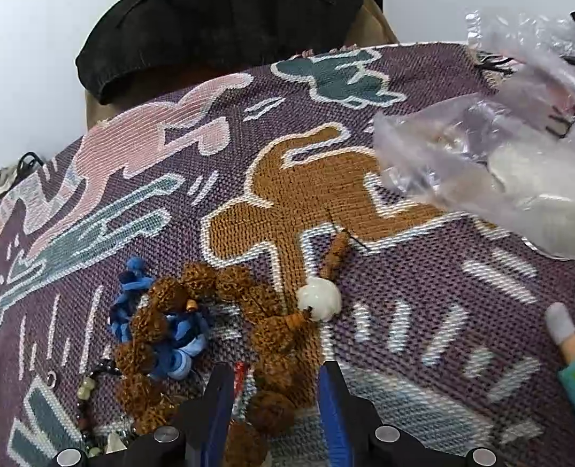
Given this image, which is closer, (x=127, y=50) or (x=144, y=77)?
(x=127, y=50)

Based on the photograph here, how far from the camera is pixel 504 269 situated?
13.9cm

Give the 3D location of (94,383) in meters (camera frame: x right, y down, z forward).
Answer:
(-0.112, 0.083, 0.153)

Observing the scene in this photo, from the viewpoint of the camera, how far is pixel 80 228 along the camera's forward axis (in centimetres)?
25.2

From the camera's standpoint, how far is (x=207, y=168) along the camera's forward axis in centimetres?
24.6

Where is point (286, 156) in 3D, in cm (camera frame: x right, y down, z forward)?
(0.0, -5.5, 22.8)

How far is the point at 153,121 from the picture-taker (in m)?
0.306

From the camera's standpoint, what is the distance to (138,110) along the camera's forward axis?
1.012 ft

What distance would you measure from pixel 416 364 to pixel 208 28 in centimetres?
51.2

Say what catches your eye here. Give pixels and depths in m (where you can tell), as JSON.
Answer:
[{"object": "brown rough-bead bracelet", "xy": [263, 343]}, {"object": "white bead", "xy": [318, 299], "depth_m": 0.150}, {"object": "patterned cloth", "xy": [322, 178], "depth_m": 0.204}, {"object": "blue bead string", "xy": [175, 349]}, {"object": "crumpled clear plastic bag", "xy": [547, 172]}, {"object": "dark bead bracelet", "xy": [85, 395]}]

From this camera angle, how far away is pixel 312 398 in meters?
0.125

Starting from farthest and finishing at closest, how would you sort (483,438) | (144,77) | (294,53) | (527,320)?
(144,77), (294,53), (527,320), (483,438)

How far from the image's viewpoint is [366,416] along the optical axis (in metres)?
0.084

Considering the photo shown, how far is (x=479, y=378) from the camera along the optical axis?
0.366 feet

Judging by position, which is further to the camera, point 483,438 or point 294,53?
point 294,53

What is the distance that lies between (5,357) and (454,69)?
1.546 ft

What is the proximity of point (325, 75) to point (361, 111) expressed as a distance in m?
0.068

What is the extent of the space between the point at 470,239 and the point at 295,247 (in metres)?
0.095
